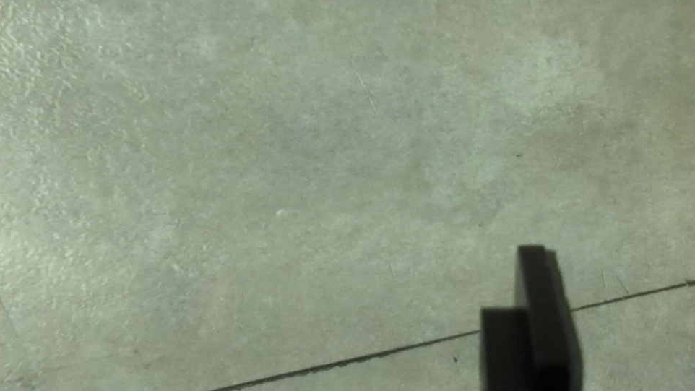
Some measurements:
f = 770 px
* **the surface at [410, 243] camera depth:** 30.3 cm
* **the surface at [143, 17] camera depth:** 26.8 cm
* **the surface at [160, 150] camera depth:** 28.5 cm
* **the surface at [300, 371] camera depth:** 32.3 cm
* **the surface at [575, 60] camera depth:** 27.8 cm
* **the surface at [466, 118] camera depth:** 28.5 cm
